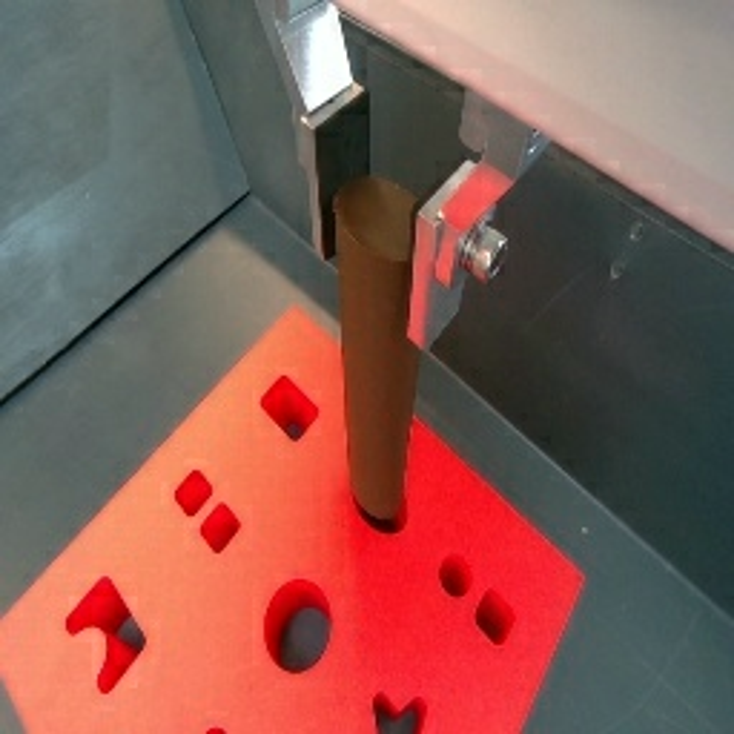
[request] Do you think the surface at (x=93, y=617) or the surface at (x=250, y=182) is closer to the camera?
[reply] The closer one is the surface at (x=93, y=617).
[request] camera to the surface at (x=637, y=606) longer than camera to the red block at (x=213, y=589)? Yes or no?
[reply] yes
[request] Relative to the peg at (x=377, y=359), how far back does the surface at (x=692, y=686) sit? [mm]
[reply] Around 105 mm deeper.
[request] Estimate how far from the lens the surface at (x=24, y=161) is. [mm]
[reply] Somewhere near 356 mm.
[request] Of the surface at (x=110, y=55) and the surface at (x=566, y=511), which lies nearer to the camera?
[reply] The closer one is the surface at (x=566, y=511).
[request] Roughly how far is the peg at (x=377, y=359) from the surface at (x=692, y=686) in the actual scene? [mm]
[reply] Estimated: 263 mm.
